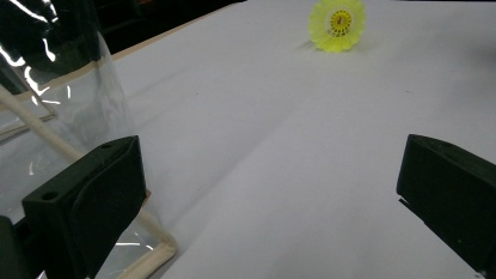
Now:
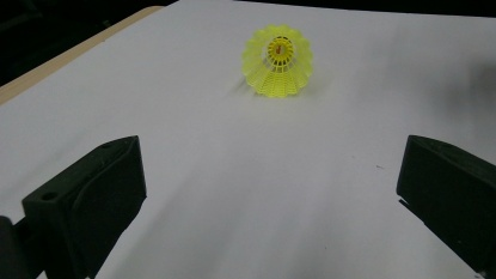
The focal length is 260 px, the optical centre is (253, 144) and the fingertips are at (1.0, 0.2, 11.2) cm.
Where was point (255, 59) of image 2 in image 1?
[320, 23]
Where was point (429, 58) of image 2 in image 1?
[479, 31]
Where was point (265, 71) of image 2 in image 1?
[327, 35]
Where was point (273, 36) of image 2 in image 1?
[336, 8]
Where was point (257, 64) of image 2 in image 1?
[321, 27]
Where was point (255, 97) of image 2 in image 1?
[315, 51]
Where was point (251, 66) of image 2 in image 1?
[316, 28]
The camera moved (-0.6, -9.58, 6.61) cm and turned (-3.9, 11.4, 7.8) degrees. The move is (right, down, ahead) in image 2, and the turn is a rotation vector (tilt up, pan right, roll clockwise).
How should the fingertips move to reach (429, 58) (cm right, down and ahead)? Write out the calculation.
Match in image 1: (479, 31)
Lens distortion: small
Without the rotation = (479, 31) rotated by (3.9, -11.4, -7.8) degrees = (390, 2)
Disparity in y = 2 - 58 = -56 px
Pixels from centre = 2 - 144 = -142 px
Depth = (focal length * move down - pixels from centre * move ahead) / disparity = (260 * (-9.58) - (-142) * 6.61) / (-56) = (-2490.8 - (-938.62)) / (-56) = -1552.18 / (-56) = 27.7 cm
Right of the camera ~ 19.0 cm
Down from the camera ~ -9.2 cm
Offset = (right, down, depth) - fingertips = (19.0, -9.2, 27.7) - (1.0, 0.2, 11.2) = (18.0, -9.4, 16.5) cm
Between the fingers? no
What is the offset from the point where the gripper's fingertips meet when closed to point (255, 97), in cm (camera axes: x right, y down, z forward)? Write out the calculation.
Match in image 1: (315, 51)
Lens distortion: small
Without the rotation = (315, 51) rotated by (3.9, -11.4, -7.8) degrees = (249, 29)
Disparity in y = 29 - 97 = -68 px
Pixels from centre = 29 - 144 = -115 px
Depth = (focal length * move down - pixels from centre * move ahead) / disparity = (260 * (-9.58) - (-115) * 6.61) / (-68) = (-2490.8 - (-760.15)) / (-68) = -1730.65 / (-68) = 25.5 cm
Right of the camera = (x - centre x) * depth / focal length = (255 - 253) * 25.5 / 260 = 0.2 cm
Down from the camera = (y - centre y) * depth / focal length = (97 - 144) * 25.5 / 260 = -4.6 cm
Offset = (right, down, depth) - fingertips = (0.2, -4.6, 25.5) - (1.0, 0.2, 11.2) = (-0.8, -4.8, 14.3) cm
Between the fingers? no
